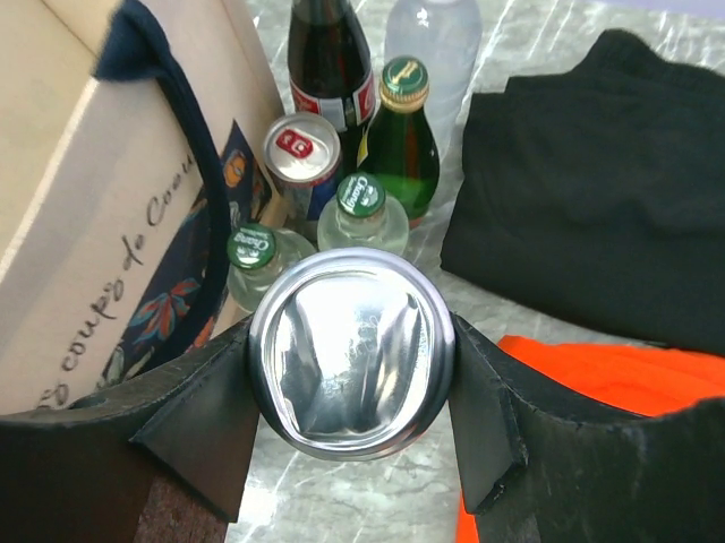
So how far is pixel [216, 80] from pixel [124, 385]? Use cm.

19.9 cm

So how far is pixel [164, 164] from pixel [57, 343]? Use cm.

9.4 cm

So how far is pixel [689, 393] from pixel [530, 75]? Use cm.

33.2 cm

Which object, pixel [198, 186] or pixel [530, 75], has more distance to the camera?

pixel [530, 75]

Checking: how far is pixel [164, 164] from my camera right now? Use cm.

21.5 cm

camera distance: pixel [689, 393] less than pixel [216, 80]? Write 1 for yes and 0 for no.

0

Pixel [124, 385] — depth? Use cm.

8.8 cm

